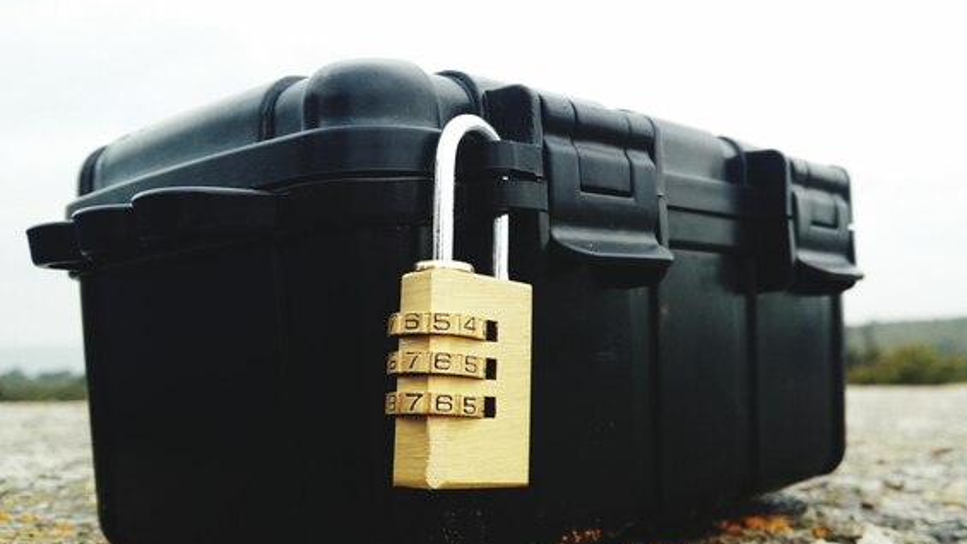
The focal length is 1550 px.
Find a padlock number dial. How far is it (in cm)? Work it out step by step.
Position in the image: (440, 363)
Edges: (387, 360), (493, 366)
Size in pixels = sqrt((493 - 387)^2 + (366 - 360)^2) = 106 px
Actual size: about 1.7 cm
Depth = focal length * actual size / size in pixels = 1550 * 1.7 / 106 = 24.9 cm
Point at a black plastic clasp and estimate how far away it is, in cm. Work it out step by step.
Position in the image: (605, 190)
Edges: (567, 98), (637, 286)
Size in pixels = sqrt((637 - 567)^2 + (286 - 98)^2) = 201 px
Actual size: about 3.7 cm
Depth = focal length * actual size / size in pixels = 1550 * 3.7 / 201 = 28.5 cm
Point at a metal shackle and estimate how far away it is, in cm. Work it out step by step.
Position in the image: (449, 189)
Edges: (450, 120), (492, 274)
Size in pixels = sqrt((492 - 450)^2 + (274 - 120)^2) = 160 px
Actual size: about 2.6 cm
Depth = focal length * actual size / size in pixels = 1550 * 2.6 / 160 = 25.2 cm
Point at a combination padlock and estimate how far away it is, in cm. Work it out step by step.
Position in the image: (459, 354)
Edges: (462, 115), (462, 484)
Size in pixels = 484 - 115 = 369 px
Actual size: about 5.9 cm
Depth = focal length * actual size / size in pixels = 1550 * 5.9 / 369 = 24.8 cm
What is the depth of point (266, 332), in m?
0.264
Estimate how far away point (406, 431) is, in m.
0.245
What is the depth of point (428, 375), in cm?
24.2
